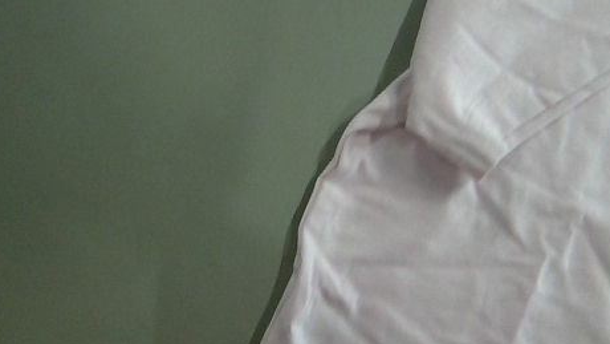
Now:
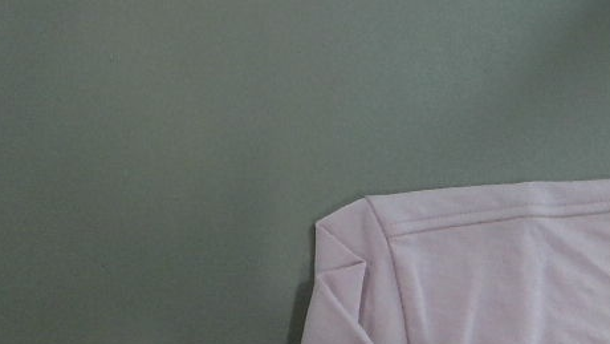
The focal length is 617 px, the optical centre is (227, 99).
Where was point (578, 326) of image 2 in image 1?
out of view
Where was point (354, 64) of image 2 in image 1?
out of view
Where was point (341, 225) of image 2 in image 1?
out of view
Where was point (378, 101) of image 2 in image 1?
out of view
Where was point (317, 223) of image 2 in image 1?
out of view
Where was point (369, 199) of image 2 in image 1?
out of view
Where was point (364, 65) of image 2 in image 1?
out of view
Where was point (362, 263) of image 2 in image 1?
out of view
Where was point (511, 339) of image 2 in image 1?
out of view
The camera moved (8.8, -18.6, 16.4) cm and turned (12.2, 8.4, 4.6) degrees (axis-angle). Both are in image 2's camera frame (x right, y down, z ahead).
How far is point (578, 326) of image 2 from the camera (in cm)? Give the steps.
In image 1: out of view, so can't triangulate
Depth by eye ≈ 23.3 cm
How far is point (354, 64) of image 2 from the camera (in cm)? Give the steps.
In image 1: out of view, so can't triangulate
Depth by eye ≈ 27.1 cm
